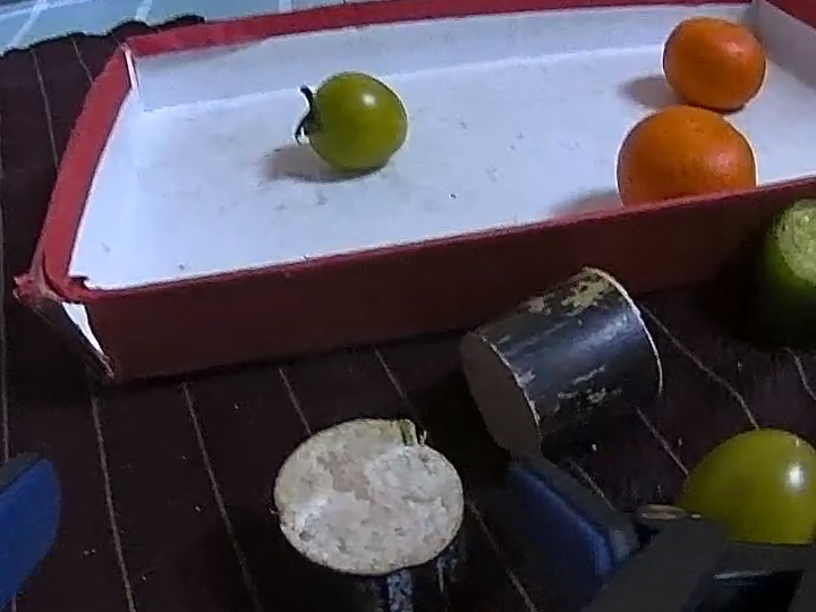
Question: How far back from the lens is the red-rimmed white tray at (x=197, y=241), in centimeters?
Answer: 27.3 centimeters

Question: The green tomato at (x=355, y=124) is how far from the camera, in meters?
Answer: 0.286 meters

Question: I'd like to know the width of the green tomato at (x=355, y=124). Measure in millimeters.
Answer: 35 millimeters

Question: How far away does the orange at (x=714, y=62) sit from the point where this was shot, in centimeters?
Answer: 29.3 centimeters

